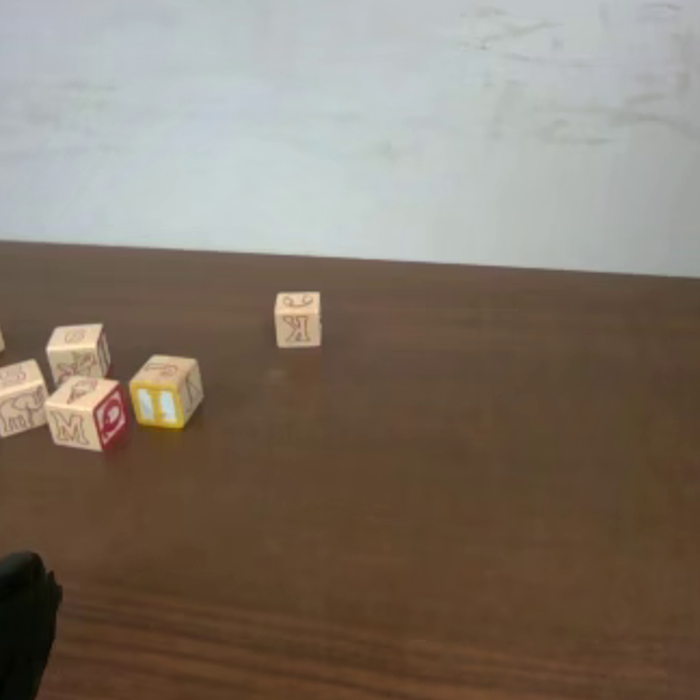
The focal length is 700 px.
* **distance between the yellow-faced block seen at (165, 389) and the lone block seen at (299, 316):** 11.5 cm
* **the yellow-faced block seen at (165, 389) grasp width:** 4.1 cm
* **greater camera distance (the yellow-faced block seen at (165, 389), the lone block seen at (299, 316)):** the lone block
